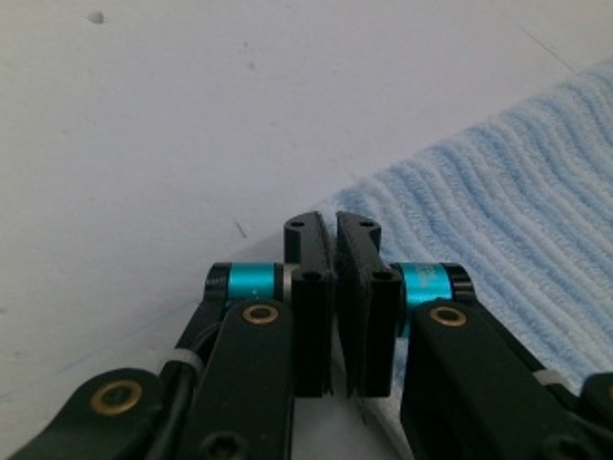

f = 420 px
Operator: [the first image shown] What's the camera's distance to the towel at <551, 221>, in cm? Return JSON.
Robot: {"result_cm": 14.8}
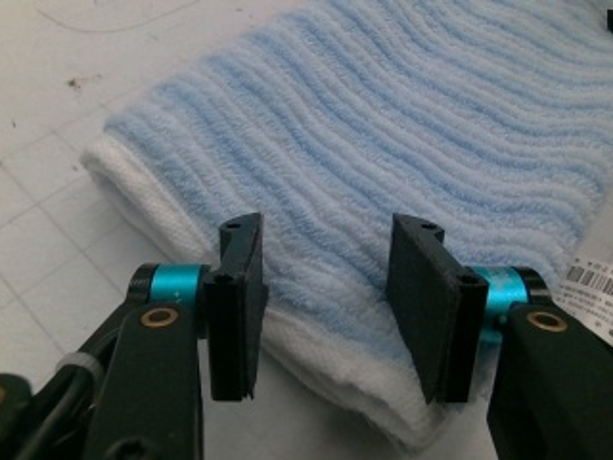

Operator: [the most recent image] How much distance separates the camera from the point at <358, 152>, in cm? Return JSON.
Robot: {"result_cm": 13.0}
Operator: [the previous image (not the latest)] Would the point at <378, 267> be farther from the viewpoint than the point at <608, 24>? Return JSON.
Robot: {"result": false}
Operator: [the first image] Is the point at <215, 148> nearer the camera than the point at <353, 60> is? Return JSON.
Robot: {"result": true}
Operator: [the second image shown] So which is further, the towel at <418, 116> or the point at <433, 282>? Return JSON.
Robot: {"result": "towel at <418, 116>"}
